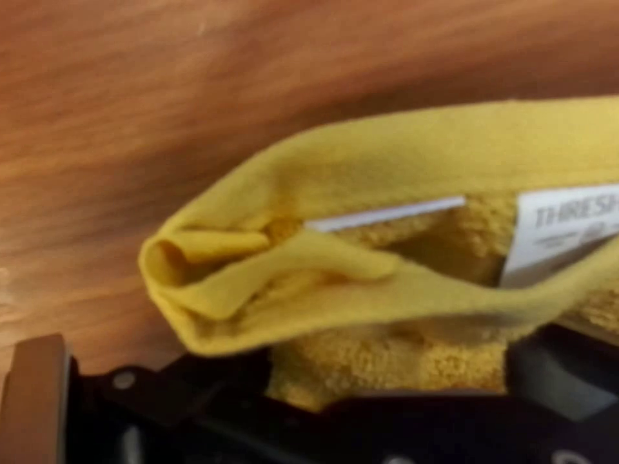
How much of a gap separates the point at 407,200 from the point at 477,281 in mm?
30

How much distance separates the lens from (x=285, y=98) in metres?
0.129

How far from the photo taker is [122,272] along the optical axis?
0.151 metres

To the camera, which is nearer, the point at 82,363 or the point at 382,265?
the point at 382,265

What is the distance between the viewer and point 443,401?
0.293 feet

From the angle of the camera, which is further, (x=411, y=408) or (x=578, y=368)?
(x=578, y=368)

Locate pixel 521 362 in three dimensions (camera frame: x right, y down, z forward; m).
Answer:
(0.052, 0.032, 0.118)

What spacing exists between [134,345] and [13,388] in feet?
0.226

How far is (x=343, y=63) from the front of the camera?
12.5cm

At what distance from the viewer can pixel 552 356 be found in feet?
0.371

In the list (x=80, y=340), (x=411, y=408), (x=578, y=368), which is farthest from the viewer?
(x=80, y=340)

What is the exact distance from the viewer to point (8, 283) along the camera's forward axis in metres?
0.155

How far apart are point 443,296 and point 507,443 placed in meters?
0.040

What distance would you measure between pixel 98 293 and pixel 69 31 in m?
0.080

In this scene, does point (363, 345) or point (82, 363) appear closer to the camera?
point (363, 345)

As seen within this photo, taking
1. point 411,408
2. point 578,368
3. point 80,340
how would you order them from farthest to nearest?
point 80,340
point 578,368
point 411,408

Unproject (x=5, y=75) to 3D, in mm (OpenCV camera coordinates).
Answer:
(-87, -45, 133)

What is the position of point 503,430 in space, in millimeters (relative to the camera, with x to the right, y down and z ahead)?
(33, 34, 83)

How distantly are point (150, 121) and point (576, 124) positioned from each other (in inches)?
4.32

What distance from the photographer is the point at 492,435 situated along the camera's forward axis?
82 millimetres

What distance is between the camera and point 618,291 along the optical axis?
0.127m

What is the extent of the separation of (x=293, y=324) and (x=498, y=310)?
1.93 inches

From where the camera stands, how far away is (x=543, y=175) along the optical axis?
113 millimetres
